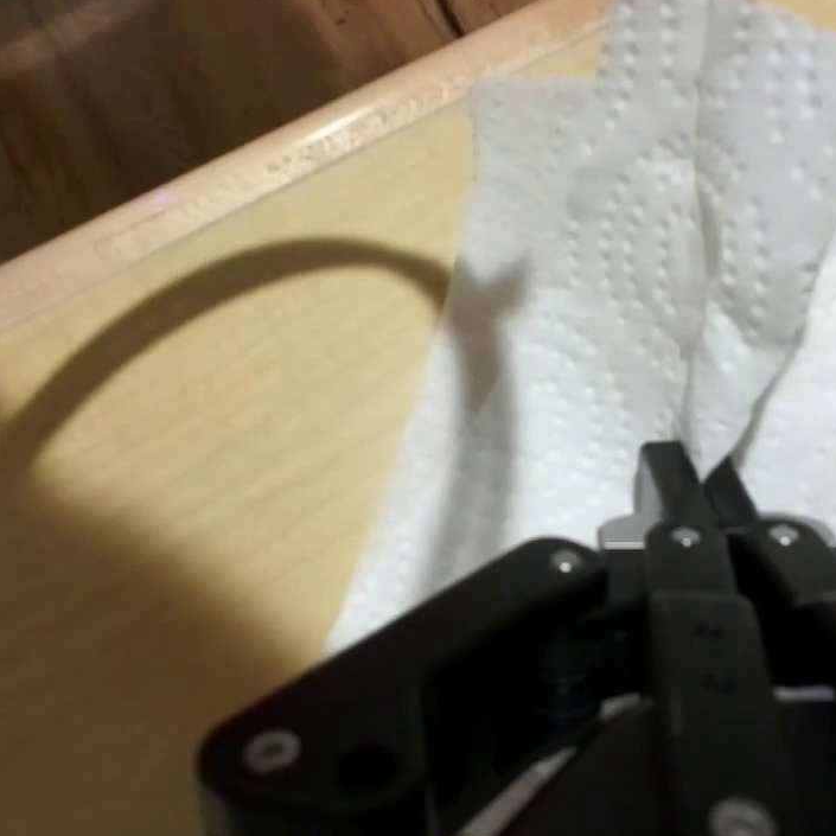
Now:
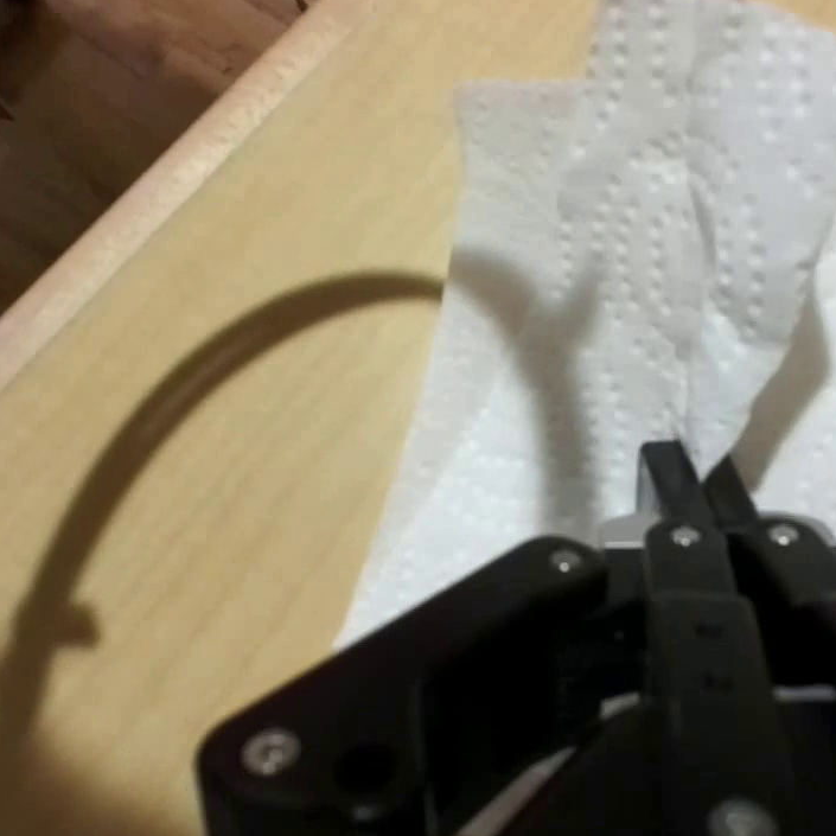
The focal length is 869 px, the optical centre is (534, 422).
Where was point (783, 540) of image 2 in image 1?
on the gripper
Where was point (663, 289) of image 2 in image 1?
moved
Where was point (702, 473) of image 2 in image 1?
moved
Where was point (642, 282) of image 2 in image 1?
moved
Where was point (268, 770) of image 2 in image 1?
on the gripper
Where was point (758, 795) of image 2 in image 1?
on the gripper
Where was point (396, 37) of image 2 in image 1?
[28, 375]
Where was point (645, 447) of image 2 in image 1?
moved
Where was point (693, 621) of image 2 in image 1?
on the gripper
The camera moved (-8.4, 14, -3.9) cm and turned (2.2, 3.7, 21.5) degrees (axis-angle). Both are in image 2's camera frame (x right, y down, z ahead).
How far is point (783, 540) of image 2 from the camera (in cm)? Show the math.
In image 1: it moves with the camera, so can't triangulate
Depth by eye ≈ 12.8 cm
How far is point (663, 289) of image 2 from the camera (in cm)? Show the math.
In image 1: it moved, so can't triangulate
Depth by eye ≈ 16.6 cm
